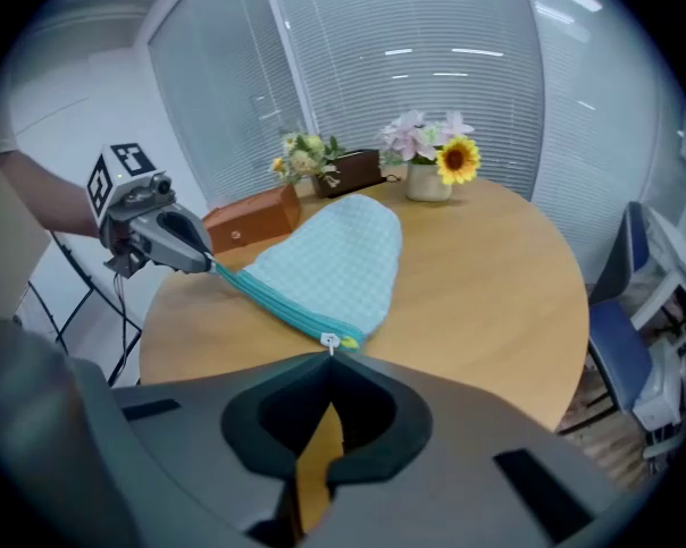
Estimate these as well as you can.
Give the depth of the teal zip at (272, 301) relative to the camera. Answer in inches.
6.6 inches
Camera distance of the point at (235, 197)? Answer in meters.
1.104 meters
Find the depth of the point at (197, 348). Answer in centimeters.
16.5 centimeters
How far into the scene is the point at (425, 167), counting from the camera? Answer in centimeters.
29.3 centimeters
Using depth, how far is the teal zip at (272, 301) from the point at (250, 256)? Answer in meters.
0.188 meters
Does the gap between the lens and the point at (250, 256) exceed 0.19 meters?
Yes
